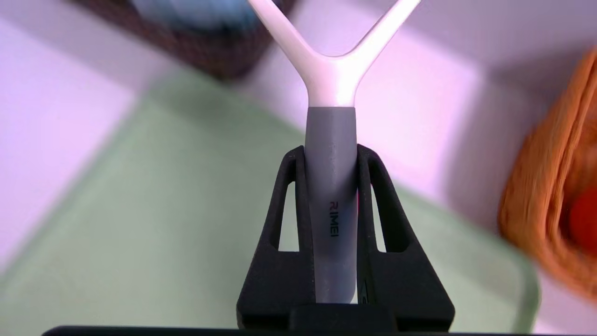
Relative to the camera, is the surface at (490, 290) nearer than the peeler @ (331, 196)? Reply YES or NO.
NO

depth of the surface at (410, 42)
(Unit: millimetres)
about 323 mm

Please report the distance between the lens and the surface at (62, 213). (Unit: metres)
about 0.242 m

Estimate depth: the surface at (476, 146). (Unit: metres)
about 0.298 m

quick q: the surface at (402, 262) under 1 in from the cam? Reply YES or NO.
NO

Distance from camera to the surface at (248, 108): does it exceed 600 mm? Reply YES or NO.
NO

